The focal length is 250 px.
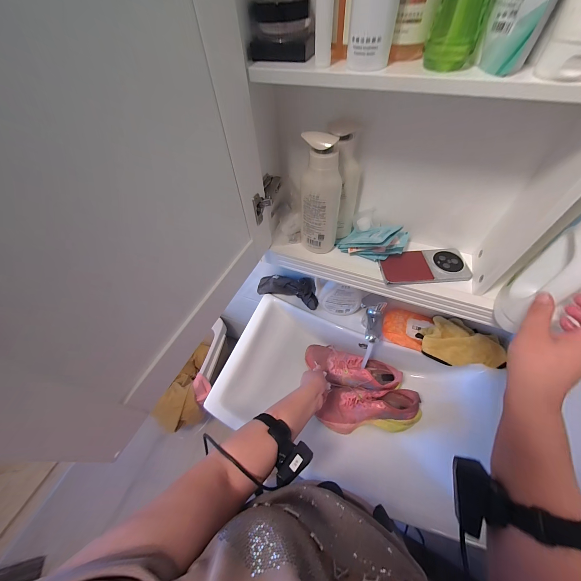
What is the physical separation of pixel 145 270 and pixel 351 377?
656mm

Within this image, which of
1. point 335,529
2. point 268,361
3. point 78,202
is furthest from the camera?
point 268,361

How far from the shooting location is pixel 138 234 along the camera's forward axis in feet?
0.914

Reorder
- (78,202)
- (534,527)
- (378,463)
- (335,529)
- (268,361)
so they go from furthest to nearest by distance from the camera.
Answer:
(268,361)
(378,463)
(335,529)
(534,527)
(78,202)

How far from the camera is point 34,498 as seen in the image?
4.641ft

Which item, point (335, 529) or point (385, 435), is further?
point (385, 435)

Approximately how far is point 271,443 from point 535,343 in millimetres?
397

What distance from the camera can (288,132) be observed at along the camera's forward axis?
48.1 centimetres

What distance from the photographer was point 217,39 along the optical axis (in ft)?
0.895

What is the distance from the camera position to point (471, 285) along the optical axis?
1.567 ft

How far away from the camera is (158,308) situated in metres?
0.340

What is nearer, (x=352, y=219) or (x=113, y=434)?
(x=113, y=434)

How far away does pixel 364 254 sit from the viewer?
1.708 ft

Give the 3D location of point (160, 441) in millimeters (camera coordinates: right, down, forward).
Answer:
(-723, 843, 1390)

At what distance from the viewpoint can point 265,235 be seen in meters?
0.521

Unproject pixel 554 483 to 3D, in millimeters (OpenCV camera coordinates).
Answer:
(268, 196, 253)

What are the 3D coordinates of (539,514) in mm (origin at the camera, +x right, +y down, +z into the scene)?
(250, 225, 250)

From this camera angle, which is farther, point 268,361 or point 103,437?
point 268,361

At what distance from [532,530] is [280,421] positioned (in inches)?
13.23

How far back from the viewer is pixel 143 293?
1.016ft

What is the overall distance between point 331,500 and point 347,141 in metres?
0.539

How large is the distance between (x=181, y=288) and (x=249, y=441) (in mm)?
271

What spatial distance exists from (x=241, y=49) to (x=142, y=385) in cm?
44.5
